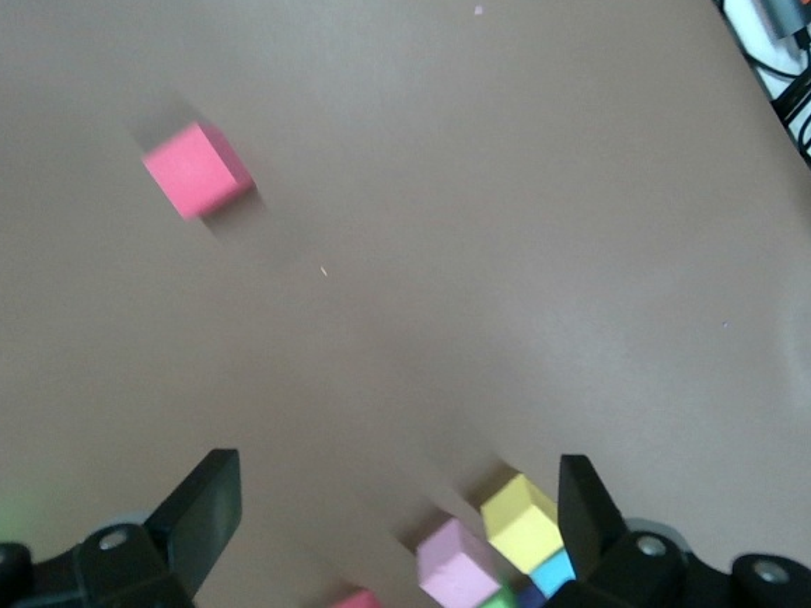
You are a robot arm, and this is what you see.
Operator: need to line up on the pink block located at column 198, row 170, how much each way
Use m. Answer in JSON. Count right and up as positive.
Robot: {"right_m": -0.195, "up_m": 0.128}
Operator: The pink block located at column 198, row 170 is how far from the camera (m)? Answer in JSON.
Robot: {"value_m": 0.469}
